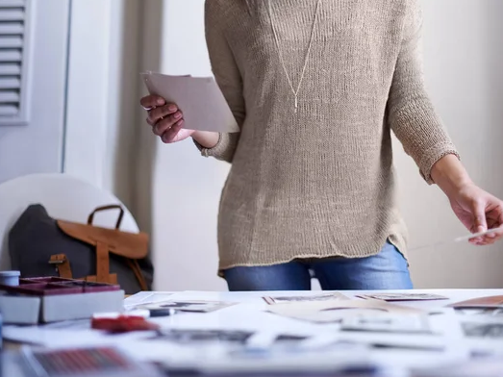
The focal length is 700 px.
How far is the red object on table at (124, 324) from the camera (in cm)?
64.5
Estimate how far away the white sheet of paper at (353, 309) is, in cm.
74.6
